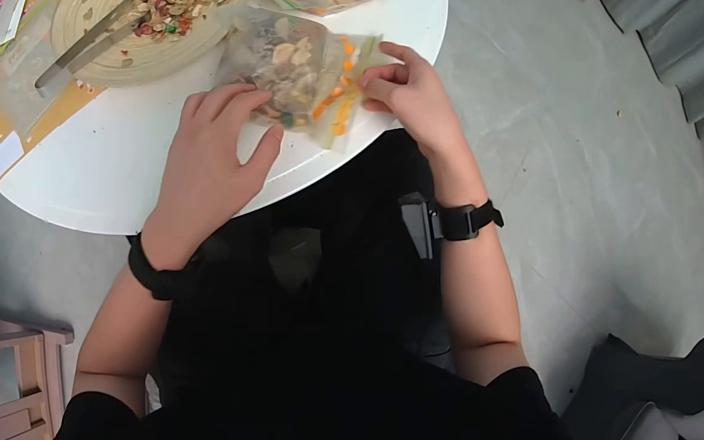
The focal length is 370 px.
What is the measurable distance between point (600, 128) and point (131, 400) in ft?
5.316

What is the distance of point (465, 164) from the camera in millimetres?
348

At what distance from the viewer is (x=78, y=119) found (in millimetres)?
367

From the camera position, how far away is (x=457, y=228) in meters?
0.374

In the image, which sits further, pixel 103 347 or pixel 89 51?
pixel 89 51

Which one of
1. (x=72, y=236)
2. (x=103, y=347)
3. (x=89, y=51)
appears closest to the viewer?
(x=103, y=347)

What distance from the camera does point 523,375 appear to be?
108.0cm

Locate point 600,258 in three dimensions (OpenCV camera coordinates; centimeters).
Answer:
(95.1, 14.1, 115.8)

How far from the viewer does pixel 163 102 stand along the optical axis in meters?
0.382

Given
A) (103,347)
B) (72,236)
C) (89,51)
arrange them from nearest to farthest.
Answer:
(103,347)
(89,51)
(72,236)

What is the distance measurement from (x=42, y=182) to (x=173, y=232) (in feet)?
0.870

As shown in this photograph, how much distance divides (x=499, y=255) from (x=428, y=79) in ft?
0.639

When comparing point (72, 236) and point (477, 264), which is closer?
point (477, 264)

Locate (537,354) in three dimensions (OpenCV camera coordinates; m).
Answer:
(0.655, 0.445, 1.090)

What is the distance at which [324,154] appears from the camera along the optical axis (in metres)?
0.407

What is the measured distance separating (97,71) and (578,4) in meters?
1.899

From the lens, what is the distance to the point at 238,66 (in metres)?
0.353

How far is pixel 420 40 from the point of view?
456 millimetres

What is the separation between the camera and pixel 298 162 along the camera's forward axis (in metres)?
0.405

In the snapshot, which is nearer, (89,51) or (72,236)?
(89,51)

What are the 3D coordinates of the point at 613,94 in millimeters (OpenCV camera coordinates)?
(1188, -524, 1259)

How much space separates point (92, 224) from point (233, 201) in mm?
218

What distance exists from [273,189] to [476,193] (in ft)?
0.714
